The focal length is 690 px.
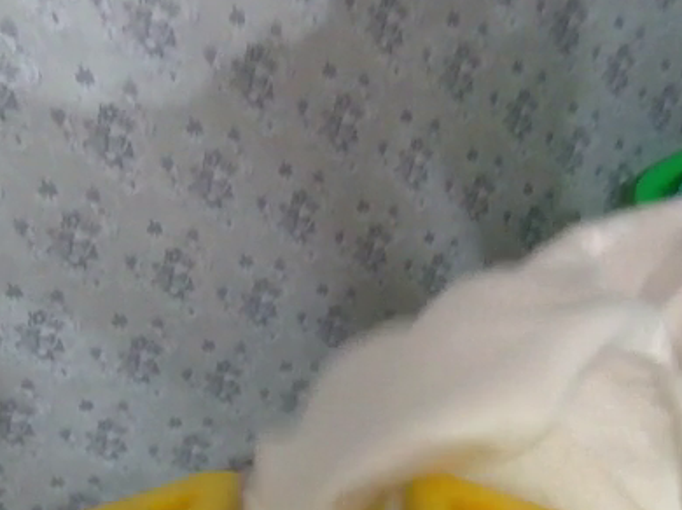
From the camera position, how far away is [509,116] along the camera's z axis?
639 millimetres

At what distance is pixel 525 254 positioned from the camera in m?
0.732

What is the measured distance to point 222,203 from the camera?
21.73 inches

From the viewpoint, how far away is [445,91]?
597 mm

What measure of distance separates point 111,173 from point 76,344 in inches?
5.93

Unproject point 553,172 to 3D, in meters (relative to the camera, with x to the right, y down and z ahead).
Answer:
(0.212, -0.083, 0.695)

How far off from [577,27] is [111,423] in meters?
0.551

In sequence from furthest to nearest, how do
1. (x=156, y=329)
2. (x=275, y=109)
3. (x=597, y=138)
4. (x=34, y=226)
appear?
(x=597, y=138)
(x=156, y=329)
(x=275, y=109)
(x=34, y=226)

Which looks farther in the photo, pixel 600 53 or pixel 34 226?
pixel 600 53

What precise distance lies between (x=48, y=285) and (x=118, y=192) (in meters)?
0.092

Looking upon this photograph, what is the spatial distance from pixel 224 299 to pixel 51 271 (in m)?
0.146

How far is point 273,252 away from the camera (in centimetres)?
59.4

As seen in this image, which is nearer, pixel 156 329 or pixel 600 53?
pixel 156 329

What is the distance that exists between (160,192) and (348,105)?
16.8cm

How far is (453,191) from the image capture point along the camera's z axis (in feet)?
2.133

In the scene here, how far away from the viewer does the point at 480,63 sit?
23.58 inches

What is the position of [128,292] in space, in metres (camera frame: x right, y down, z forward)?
(-0.173, 0.031, 0.552)

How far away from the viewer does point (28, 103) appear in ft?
1.494

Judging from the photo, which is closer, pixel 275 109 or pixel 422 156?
pixel 275 109

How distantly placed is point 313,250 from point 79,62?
0.828ft

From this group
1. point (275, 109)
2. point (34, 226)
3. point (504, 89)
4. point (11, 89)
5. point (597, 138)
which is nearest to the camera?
point (11, 89)

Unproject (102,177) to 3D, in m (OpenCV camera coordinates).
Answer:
(-0.177, -0.058, 0.500)

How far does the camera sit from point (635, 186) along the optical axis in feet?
2.476
